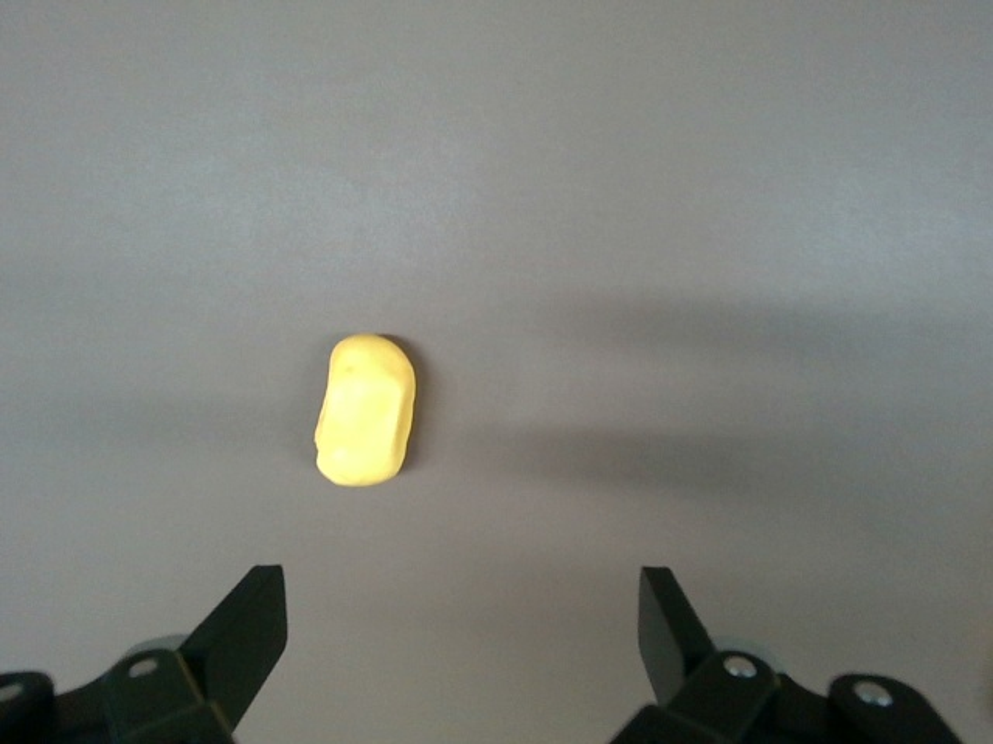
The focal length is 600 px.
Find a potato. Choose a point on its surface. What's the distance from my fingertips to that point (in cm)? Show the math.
Where the fingertips would meet: at (463, 605), depth ≈ 16.4 cm
Potato: at (368, 409), depth ≈ 33.9 cm
Forward = object depth − fingertip depth = 33.9 − 16.4 = 17.5 cm
Right of the fingertips ≈ -6.4 cm
Down from the fingertips ≈ -4.5 cm
Straight-line distance = √(forward² + right² + down²) = √(17.5² + (-6.4)² + (-4.5)²) = 19.2 cm
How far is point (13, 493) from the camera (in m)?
0.412
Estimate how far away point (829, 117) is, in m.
0.343
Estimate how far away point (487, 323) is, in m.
0.375
